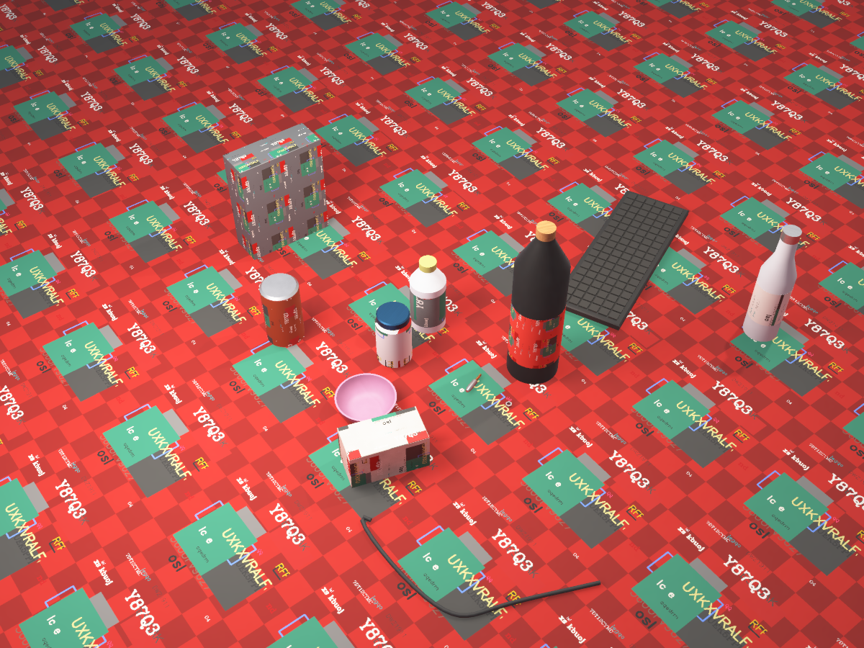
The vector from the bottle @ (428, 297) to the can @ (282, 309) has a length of 25 centimeters.
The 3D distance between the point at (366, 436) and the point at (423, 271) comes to 32 centimeters.
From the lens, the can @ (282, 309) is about 177 centimeters away.
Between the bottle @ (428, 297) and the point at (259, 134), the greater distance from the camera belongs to the point at (259, 134).
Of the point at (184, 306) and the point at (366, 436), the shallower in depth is the point at (366, 436).
